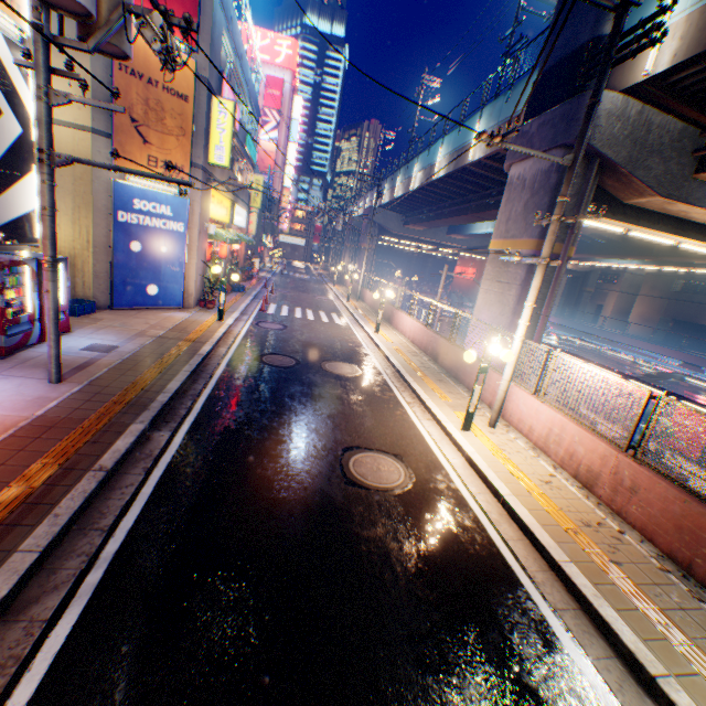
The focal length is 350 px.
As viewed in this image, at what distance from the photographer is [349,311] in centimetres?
2395

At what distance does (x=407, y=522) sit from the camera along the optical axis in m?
5.37

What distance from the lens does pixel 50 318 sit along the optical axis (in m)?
6.65

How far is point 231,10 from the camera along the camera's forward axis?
49.1 feet

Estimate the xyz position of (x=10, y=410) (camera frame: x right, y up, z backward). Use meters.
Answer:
(-5.71, -0.97, -5.88)

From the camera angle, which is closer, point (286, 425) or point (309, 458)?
point (309, 458)

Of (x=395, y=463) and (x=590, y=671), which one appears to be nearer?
(x=590, y=671)

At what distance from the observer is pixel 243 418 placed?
24.6 feet

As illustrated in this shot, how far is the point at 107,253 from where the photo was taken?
1239 cm

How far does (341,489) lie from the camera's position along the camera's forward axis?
584 centimetres

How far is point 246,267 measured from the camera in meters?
28.1

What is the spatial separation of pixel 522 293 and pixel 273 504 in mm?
10787

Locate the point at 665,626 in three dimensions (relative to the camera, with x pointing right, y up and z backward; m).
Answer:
(3.70, -3.23, -4.17)

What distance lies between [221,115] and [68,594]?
53.7 feet

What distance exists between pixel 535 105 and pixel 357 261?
105 ft

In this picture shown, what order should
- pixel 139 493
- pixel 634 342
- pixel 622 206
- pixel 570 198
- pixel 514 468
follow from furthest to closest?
1. pixel 634 342
2. pixel 622 206
3. pixel 570 198
4. pixel 514 468
5. pixel 139 493

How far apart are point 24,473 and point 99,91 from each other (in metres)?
12.1

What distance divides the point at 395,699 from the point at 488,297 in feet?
43.1

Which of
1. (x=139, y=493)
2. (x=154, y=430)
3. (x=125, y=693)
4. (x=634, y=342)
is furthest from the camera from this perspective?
(x=634, y=342)

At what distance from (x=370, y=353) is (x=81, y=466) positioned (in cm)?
1079

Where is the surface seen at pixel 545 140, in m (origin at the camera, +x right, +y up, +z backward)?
(6.37, 7.03, -11.69)

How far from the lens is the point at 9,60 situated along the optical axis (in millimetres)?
7582

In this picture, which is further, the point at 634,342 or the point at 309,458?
the point at 634,342
